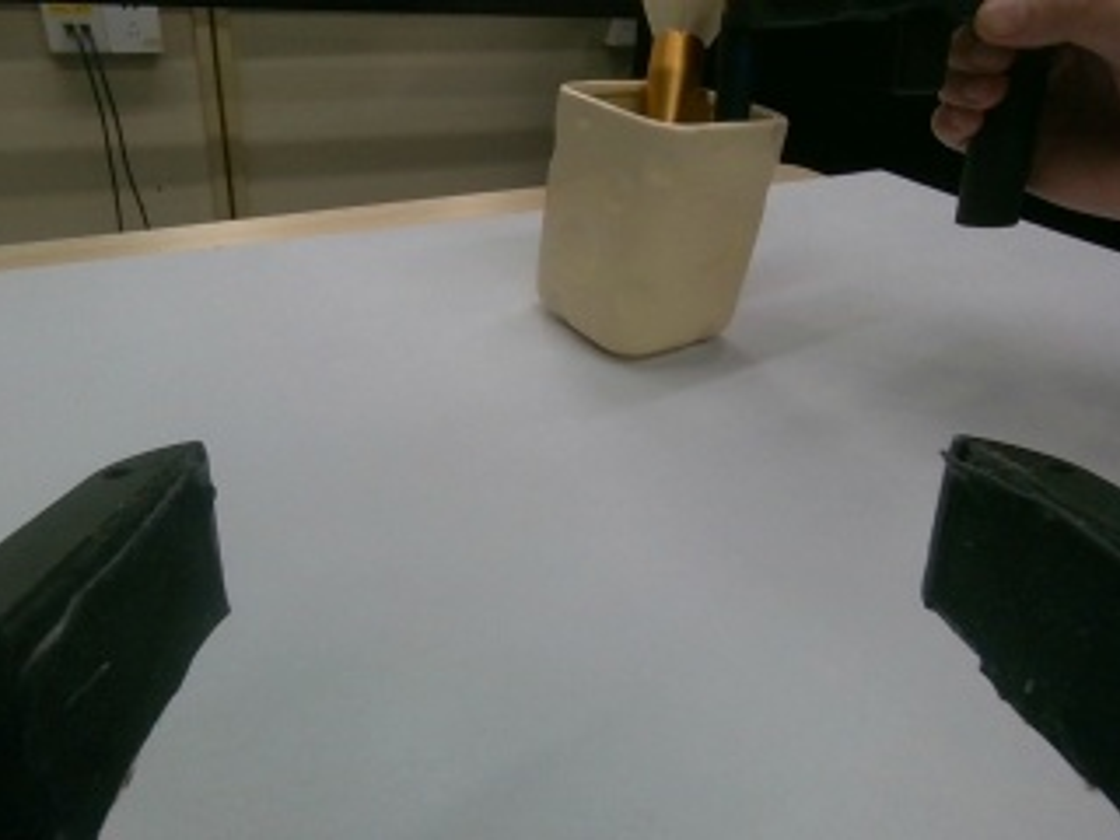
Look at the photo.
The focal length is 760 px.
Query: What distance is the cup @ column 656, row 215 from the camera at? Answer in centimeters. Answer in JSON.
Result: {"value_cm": 31.2}
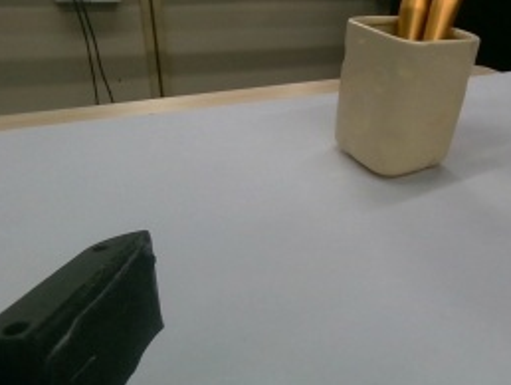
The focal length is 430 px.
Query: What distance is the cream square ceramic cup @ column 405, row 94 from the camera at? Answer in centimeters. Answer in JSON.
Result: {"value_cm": 30.5}
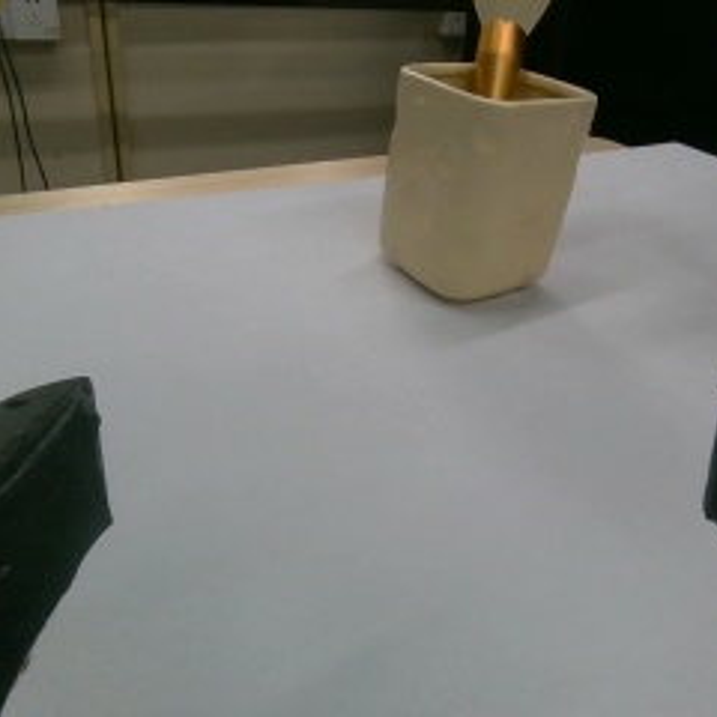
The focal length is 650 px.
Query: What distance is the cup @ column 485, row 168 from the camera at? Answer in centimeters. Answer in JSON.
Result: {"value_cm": 30.6}
